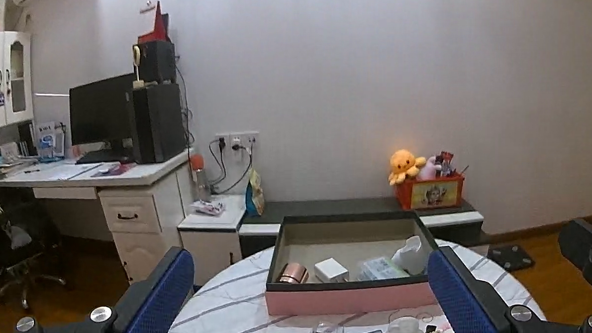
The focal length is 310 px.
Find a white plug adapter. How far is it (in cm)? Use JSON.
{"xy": [331, 269], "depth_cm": 46.7}
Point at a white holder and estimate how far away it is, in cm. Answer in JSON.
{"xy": [410, 249], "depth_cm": 46.0}
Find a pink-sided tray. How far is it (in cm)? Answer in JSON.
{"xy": [350, 296], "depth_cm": 38.9}
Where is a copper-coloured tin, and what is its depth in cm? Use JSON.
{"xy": [293, 274], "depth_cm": 43.1}
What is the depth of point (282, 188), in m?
1.618
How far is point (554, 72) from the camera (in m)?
1.397
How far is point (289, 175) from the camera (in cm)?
160.0
